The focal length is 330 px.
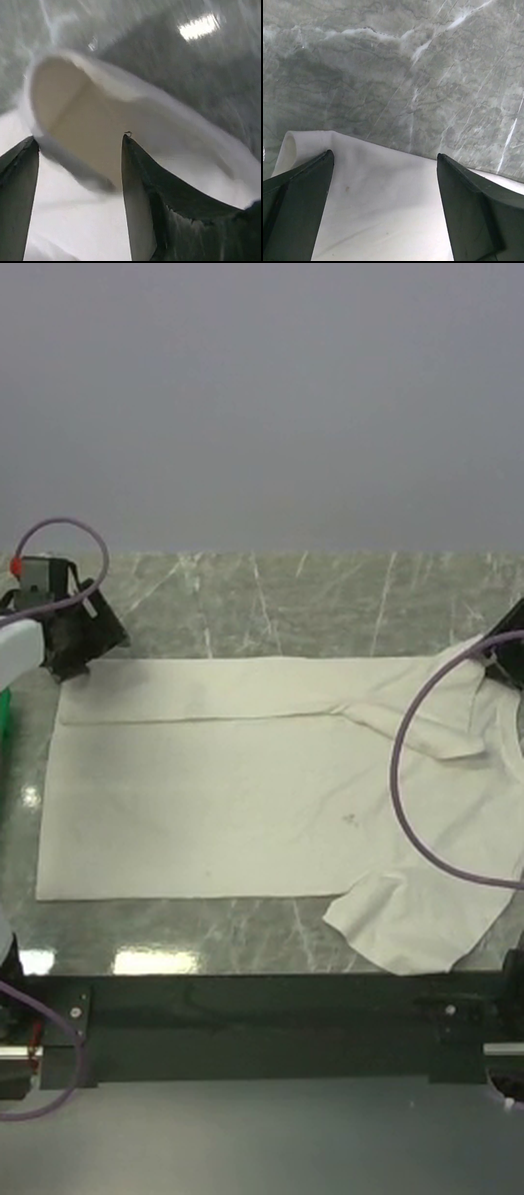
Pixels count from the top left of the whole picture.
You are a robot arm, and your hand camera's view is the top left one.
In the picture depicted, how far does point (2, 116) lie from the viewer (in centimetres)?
22.3

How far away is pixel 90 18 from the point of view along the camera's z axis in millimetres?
157

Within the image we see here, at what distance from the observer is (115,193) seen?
0.599 ft

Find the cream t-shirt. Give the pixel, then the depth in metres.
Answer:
[92,114], 0.160 metres

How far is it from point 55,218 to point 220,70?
15.2 centimetres

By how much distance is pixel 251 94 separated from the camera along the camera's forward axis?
0.133m

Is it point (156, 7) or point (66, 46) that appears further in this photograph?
point (66, 46)

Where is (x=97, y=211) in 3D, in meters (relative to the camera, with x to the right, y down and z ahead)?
(-0.020, 0.048, 0.199)

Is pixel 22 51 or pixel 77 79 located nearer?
pixel 77 79

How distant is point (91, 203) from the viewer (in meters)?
0.198

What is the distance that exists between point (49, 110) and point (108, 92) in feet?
0.108

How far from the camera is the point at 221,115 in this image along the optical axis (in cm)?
14.3

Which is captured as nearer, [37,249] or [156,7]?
[156,7]

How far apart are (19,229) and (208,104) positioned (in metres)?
0.090

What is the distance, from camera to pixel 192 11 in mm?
132

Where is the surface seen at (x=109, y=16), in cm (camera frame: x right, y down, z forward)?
(-1.0, -5.4, 15.1)

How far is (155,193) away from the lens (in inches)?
3.38

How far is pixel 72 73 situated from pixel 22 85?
68mm
